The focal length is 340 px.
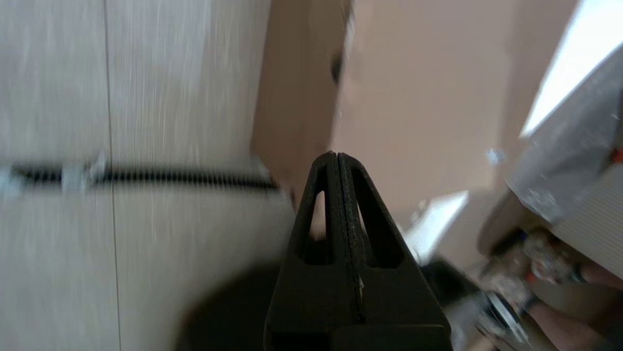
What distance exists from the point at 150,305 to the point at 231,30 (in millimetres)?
412

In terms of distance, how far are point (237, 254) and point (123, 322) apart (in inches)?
7.52

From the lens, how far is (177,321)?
54.7 centimetres

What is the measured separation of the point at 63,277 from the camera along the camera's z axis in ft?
1.391

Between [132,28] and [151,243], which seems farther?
[151,243]

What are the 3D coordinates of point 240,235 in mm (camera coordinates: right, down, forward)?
(-112, 94, 535)

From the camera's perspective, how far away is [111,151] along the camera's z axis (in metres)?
0.384

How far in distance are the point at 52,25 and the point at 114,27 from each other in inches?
1.92

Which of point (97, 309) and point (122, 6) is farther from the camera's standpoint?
point (97, 309)

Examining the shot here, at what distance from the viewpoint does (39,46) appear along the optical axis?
305 millimetres

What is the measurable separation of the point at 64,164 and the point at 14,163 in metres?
0.042

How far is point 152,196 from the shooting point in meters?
0.429

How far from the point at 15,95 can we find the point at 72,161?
0.267 ft

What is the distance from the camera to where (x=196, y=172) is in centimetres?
44.1

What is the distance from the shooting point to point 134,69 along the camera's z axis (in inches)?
14.09

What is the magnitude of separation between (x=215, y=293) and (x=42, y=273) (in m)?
0.238

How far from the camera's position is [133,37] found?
1.125ft

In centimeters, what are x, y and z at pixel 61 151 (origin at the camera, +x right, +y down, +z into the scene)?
(-26.7, -2.5, 35.7)

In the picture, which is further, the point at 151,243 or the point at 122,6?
the point at 151,243

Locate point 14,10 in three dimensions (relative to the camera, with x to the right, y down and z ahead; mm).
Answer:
(-253, -141, 286)

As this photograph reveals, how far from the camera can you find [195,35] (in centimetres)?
36.9
